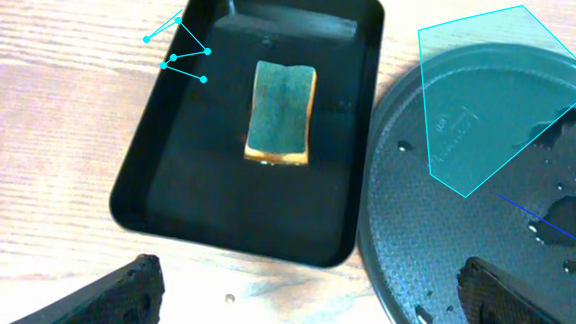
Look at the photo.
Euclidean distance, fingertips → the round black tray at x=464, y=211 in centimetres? 24.6 cm
